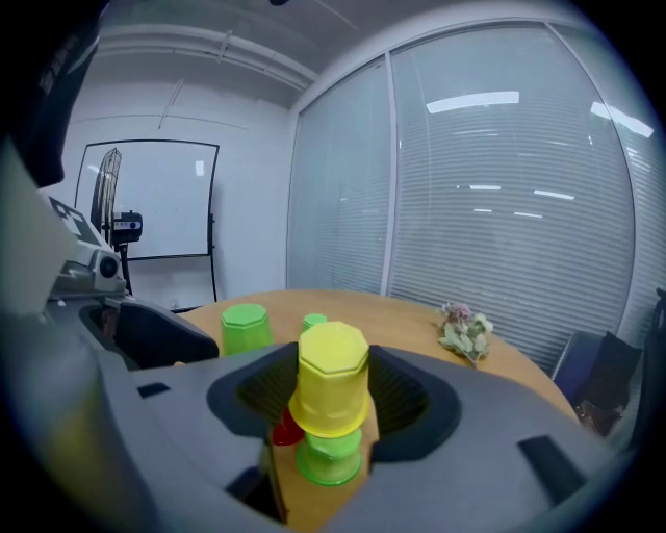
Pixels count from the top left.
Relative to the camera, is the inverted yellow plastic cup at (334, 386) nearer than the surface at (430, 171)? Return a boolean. True
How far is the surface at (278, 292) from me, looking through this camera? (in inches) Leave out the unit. 26.7
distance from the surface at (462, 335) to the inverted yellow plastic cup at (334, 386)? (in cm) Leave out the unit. 41.0
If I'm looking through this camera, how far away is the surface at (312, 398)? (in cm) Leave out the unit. 8.7
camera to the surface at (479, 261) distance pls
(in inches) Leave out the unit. 18.5
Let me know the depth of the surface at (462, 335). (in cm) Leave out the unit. 31.4
